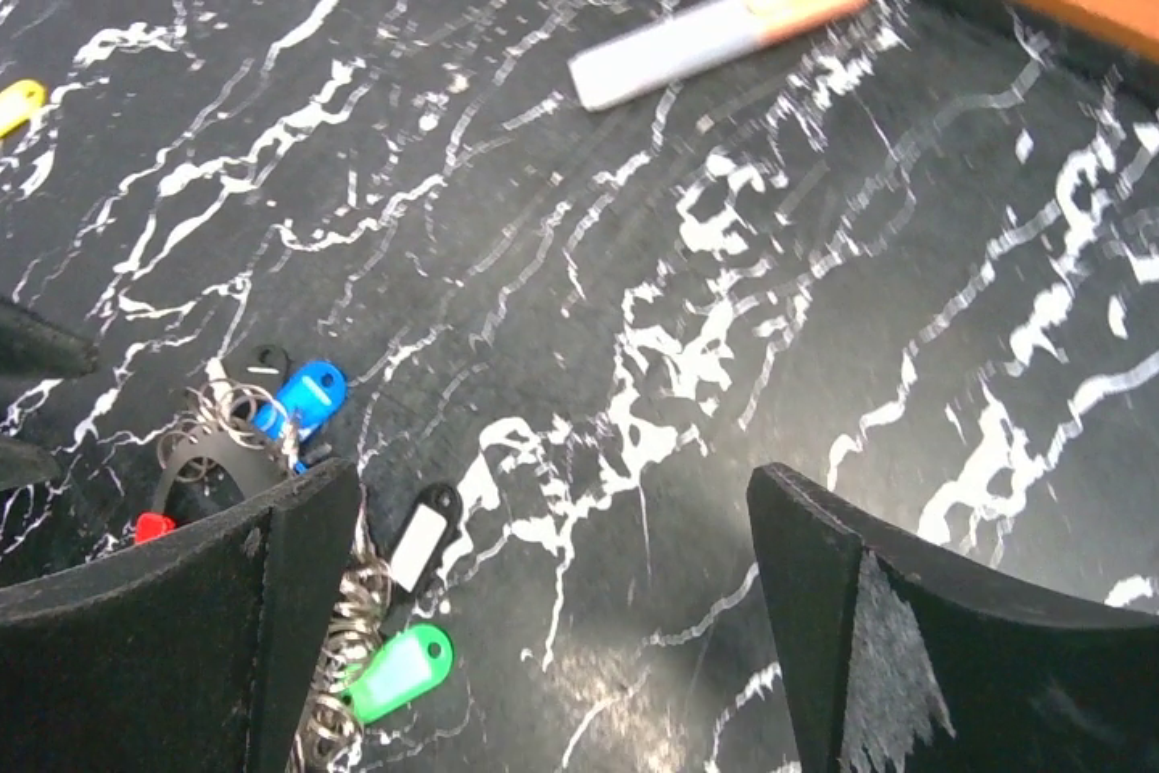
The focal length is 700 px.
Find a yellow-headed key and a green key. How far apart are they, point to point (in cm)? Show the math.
Yellow-headed key: at (20, 100), depth ≈ 36.8 cm
Green key: at (408, 669), depth ≈ 25.4 cm
Gap across the image ≈ 34.9 cm
Depth gap = 36.8 − 25.4 = 11.4 cm
Total distance = √(gap across the image² + depth gap²) = √(34.9² + 11.4²) = 36.7 cm
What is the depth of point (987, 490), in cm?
22.8
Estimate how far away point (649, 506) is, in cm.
25.1
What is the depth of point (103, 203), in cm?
34.2
